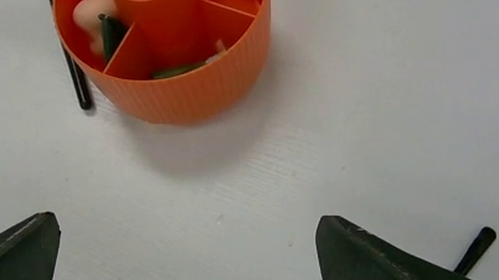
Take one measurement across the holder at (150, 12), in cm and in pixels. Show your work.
True size ≈ 14.9 cm
Opposite edges: (53, 12), (269, 12)
Size in pixels = 269 − 53 = 216 px
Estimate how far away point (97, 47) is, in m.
0.359
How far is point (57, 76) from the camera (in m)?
0.428
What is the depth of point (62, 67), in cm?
43.0
